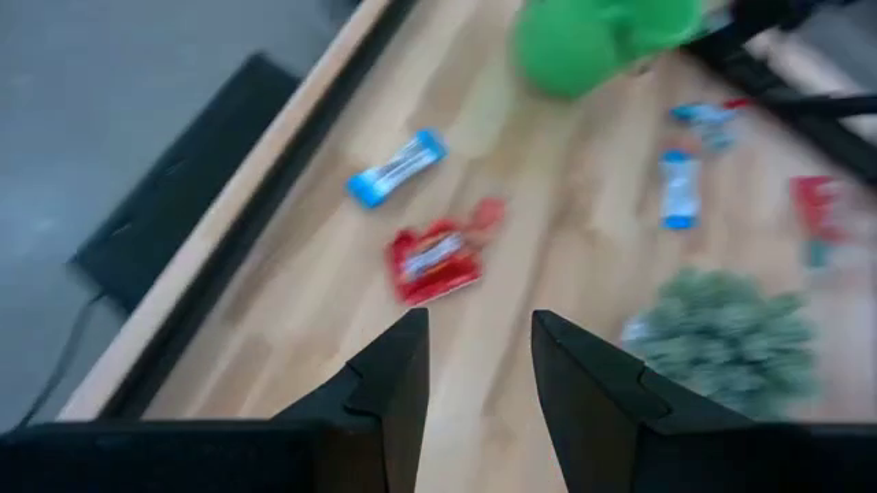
[request] Would the gripper still be short of the blue-and-white bar near (399, 165) after advancing 40 cm in the direction it points? Write 1 for yes and 0 for no.
[reply] 0
[request] For alignment with the red packet near (436, 260), is a left correction of the hand required? Write 1 for yes and 0 for no.
[reply] 1
[request] sideways offset the blue-and-white bar near (399, 165) vs gripper
[reply] Left 4.9 cm
[request] How far in front of the tool tip does the red packet near (436, 260) sit along the gripper's axis, ignoring sideways offset?
[reply] 25.6 cm
